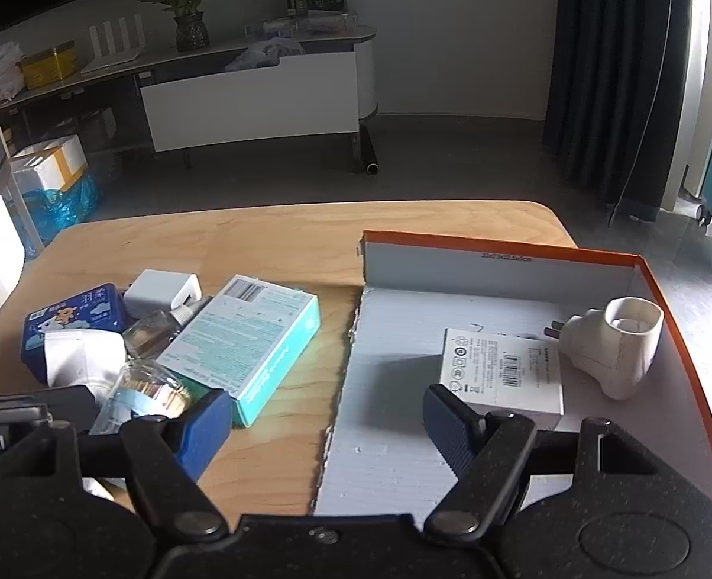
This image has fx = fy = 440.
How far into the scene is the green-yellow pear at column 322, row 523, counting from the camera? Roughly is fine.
I can't tell, because I don't see any green-yellow pear.

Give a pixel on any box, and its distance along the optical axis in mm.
column 501, row 253, 296 mm

